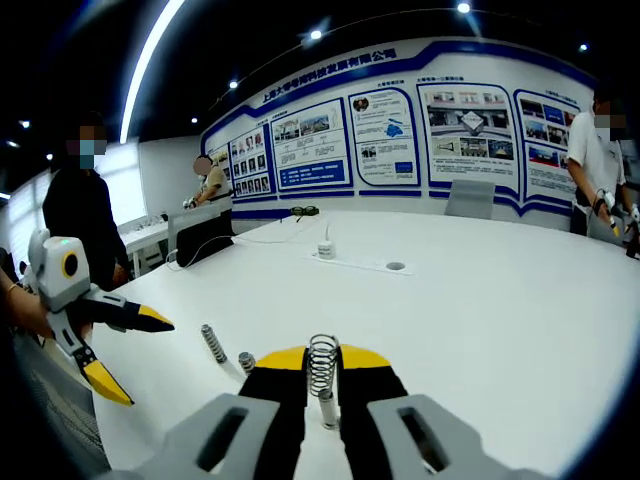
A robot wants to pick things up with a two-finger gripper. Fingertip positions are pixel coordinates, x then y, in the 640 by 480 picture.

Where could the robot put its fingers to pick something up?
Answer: [[212, 355], [216, 335]]

